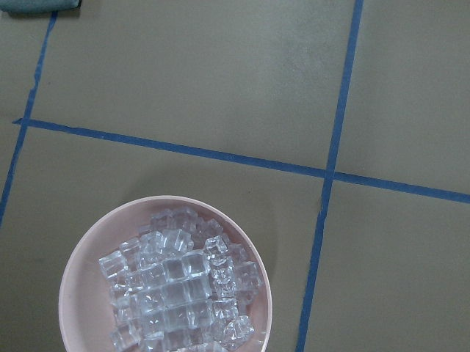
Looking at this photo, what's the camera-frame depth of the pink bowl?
roughly 34.9 cm
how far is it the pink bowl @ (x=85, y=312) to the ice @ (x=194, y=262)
roughly 12.5 cm
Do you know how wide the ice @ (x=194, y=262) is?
roughly 2.5 cm
